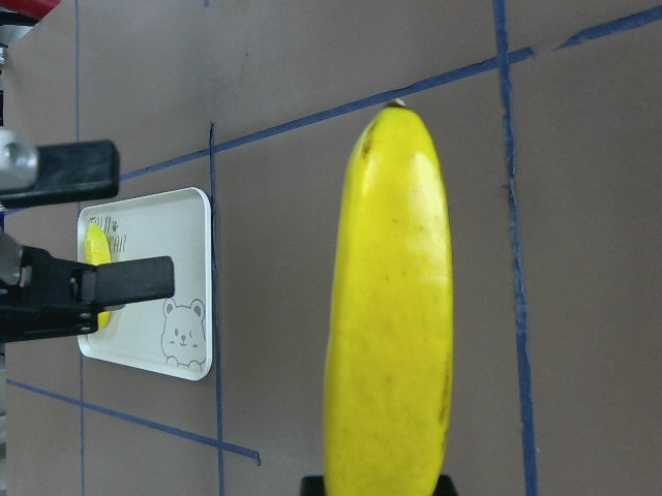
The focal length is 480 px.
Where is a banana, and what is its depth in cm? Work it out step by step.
Pixel: (389, 353)
Endpoints: (332, 296), (452, 301)
Span in pixels = √((452 − 332)² + (301 − 296)²) = 120 px
True span ≈ 3.3 cm
Depth = focal length × true span ÷ span in pixels = 480 × 3.3 ÷ 120 = 13.2 cm
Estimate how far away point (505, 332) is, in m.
0.406
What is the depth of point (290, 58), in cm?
56.9
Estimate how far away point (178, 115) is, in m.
0.709
